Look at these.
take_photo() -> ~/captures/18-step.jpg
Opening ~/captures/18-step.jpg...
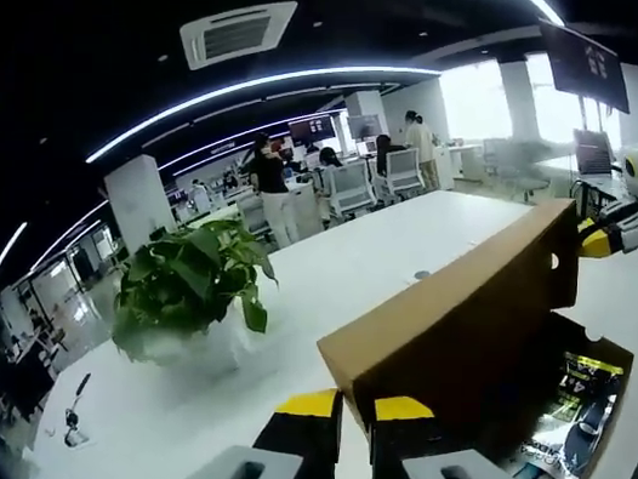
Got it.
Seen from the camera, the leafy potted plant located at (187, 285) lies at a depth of 33.7 cm.
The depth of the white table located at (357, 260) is 75.5 cm.
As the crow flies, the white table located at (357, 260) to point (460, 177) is 451.3 cm.
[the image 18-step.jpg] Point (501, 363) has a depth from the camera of 19.7 cm.
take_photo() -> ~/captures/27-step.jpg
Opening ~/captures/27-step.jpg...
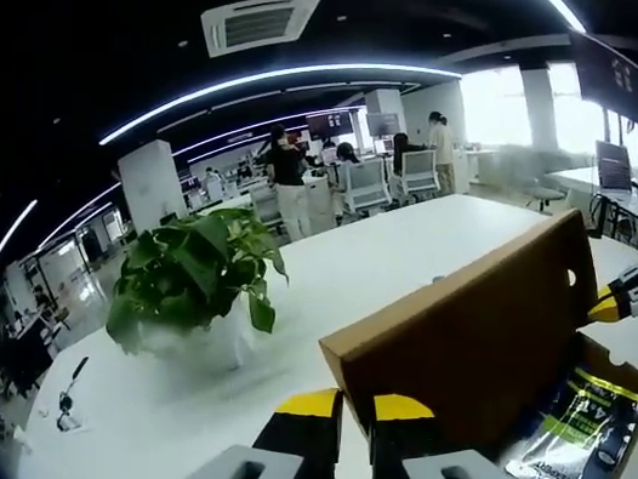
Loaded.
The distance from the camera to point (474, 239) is 67.3 cm.
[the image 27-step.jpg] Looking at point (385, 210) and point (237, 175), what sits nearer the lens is point (385, 210).
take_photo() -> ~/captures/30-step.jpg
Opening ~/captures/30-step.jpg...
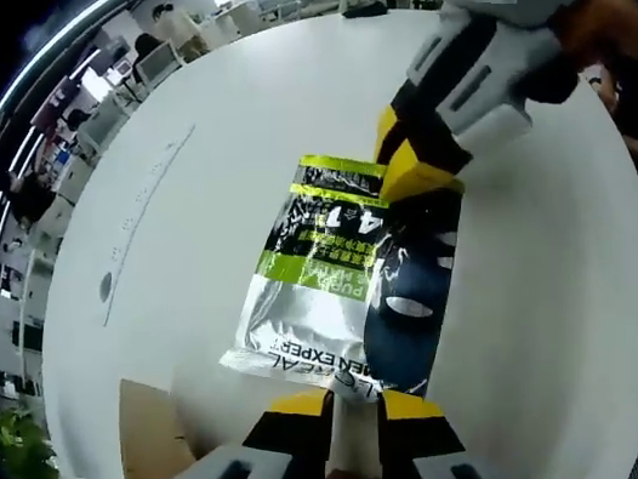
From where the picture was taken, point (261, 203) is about 20.0 cm away.
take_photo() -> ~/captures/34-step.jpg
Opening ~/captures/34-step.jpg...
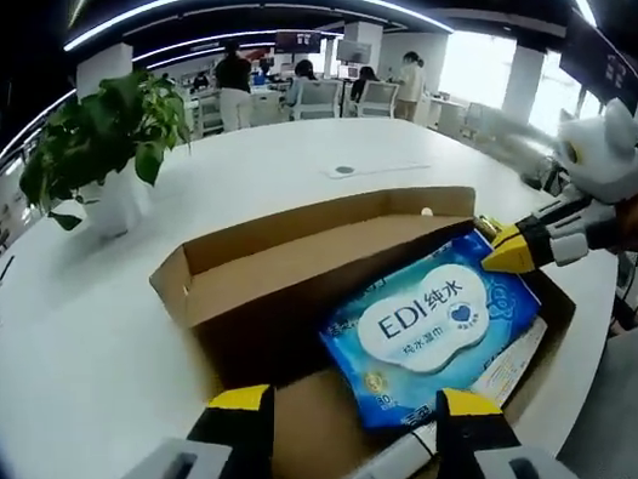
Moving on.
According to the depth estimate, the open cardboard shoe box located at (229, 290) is 18.8 cm from the camera.
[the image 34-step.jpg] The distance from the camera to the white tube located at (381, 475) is 10.8 cm.
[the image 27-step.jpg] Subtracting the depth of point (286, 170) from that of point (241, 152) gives 332.3 cm.
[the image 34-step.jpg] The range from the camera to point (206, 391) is 18.5 cm.
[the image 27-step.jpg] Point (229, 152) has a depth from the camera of 587.8 cm.
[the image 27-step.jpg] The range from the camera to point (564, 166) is 248.8 cm.
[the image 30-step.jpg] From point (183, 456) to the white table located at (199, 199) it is 21.5 cm.
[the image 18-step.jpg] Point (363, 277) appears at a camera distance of 65.0 cm.
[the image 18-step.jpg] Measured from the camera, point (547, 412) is 13.6 cm away.
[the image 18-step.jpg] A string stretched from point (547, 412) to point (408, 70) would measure 555.9 cm.
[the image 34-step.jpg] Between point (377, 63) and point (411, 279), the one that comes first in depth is point (411, 279).
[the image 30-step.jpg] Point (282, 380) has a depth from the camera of 13.4 cm.
